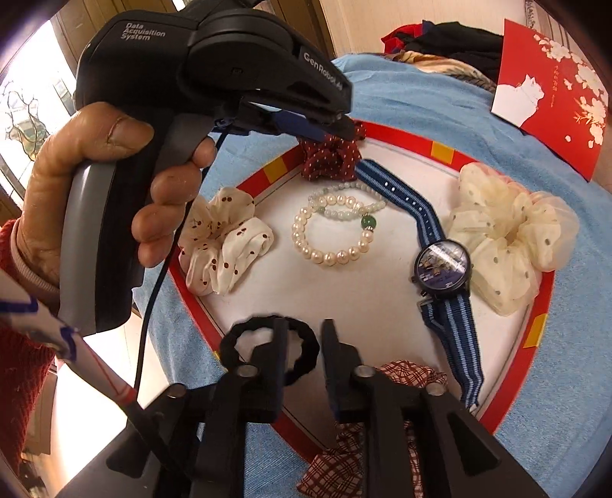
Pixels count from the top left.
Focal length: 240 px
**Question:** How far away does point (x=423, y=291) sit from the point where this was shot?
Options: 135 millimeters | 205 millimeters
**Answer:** 135 millimeters

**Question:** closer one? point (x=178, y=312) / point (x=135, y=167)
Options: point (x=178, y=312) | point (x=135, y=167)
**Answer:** point (x=135, y=167)

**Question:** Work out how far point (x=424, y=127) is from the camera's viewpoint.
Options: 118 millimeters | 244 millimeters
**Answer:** 244 millimeters

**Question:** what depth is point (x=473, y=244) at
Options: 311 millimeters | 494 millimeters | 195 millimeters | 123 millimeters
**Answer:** 123 millimeters

